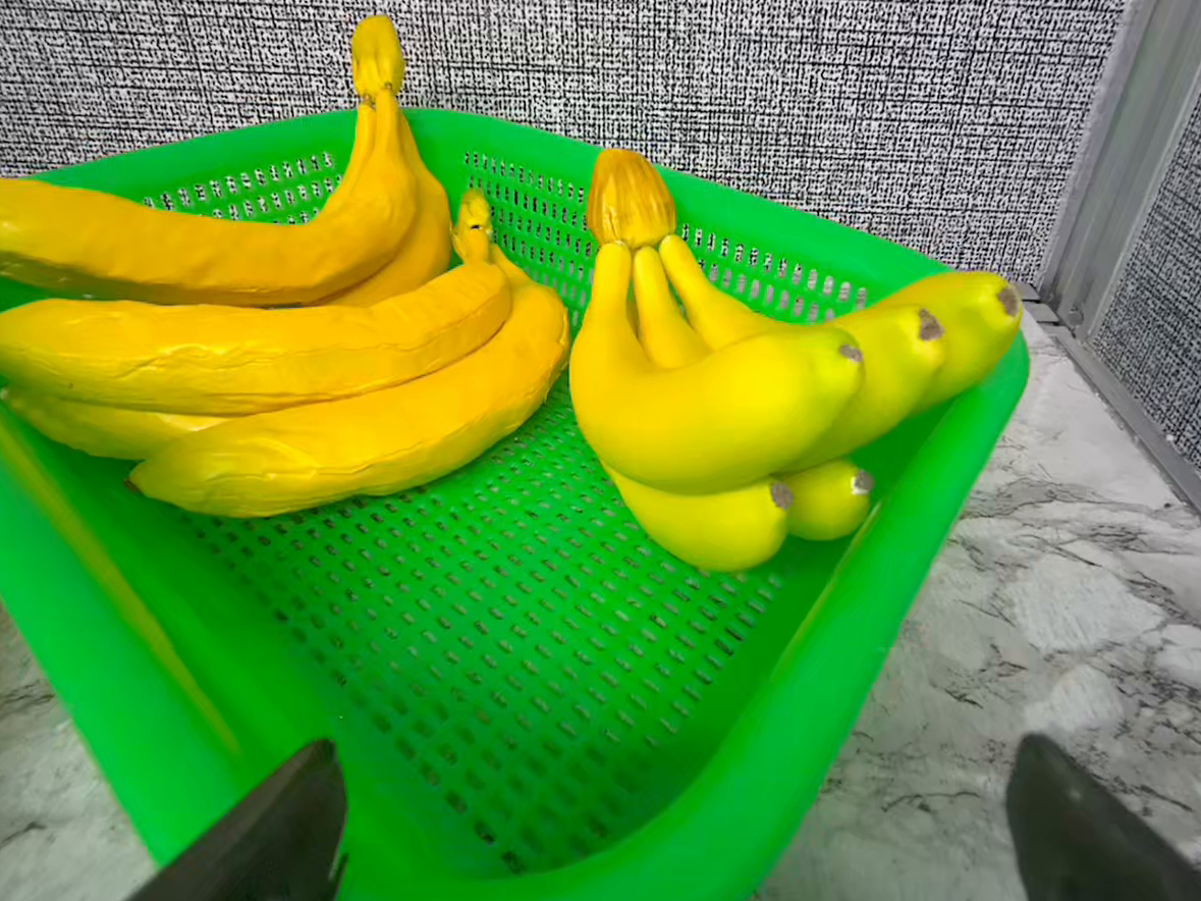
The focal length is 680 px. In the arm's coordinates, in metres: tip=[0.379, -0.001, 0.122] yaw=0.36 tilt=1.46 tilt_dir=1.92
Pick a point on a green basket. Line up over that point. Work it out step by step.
Green basket: pixel (583, 709)
Where the gripper would land: (678, 853)
Offset right in the picture ≈ -0.028 m
Offset up in the picture ≈ 0.076 m
Picture right, in the arm's axes = (cos(yaw), sin(yaw)) = (cos(0.36), sin(0.36)) = (0.936, 0.352)
Picture up, in the arm's axes = (-sin(yaw), cos(yaw)) = (-0.352, 0.936)
Move = offset right × picture right + offset up × picture up = -0.028 × (0.936, 0.352) + 0.076 × (-0.352, 0.936) = (-0.053, 0.061) m
Target = tip + move = (0.379, -0.001) + (-0.053, 0.061) = (0.326, 0.060) m
Distance to move = √((-0.053)² + 0.061²) = 0.081 m
Lined up before the move (within 0.02 m)? 0.081 ≥ 0.02, so no
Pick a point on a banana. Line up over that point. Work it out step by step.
Banana: pixel (692, 429)
Where the gripper would land: (678, 853)
Offset right in the picture ≈ 0.004 m
Offset up in the picture ≈ 0.104 m
Picture right, in the arm's axes = (cos(yaw), sin(yaw)) = (cos(0.36), sin(0.36)) = (0.936, 0.352)
Picture up, in the arm's axes = (-sin(yaw), cos(yaw)) = (-0.352, 0.936)
Move = offset right × picture right + offset up × picture up = 0.004 × (0.936, 0.352) + 0.104 × (-0.352, 0.936) = (-0.033, 0.099) m
Target = tip + move = (0.379, -0.001) + (-0.033, 0.099) = (0.346, 0.098) m
Distance to move = √((-0.033)² + 0.099²) = 0.104 m
Lined up before the move (within 0.02 m)? 0.104 ≥ 0.02, so no
